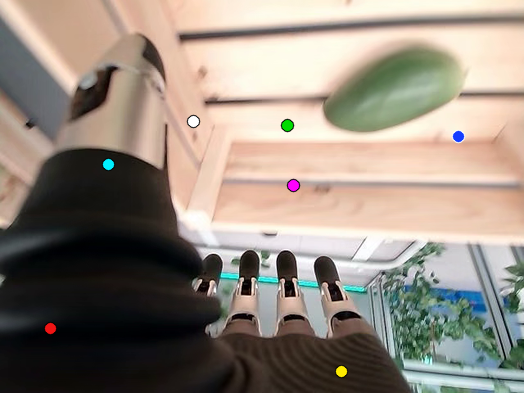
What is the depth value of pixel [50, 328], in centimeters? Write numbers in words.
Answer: Four centimetres
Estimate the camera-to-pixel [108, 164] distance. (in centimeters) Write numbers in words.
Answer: Six centimetres
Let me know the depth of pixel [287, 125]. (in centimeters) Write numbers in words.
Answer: Twenty-nine centimetres
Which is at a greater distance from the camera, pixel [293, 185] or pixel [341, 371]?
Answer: Pixel [293, 185]
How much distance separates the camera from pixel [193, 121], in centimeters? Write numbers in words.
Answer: Twenty-six centimetres
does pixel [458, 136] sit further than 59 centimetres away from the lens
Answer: No
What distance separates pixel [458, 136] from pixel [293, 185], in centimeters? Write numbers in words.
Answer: Eighteen centimetres
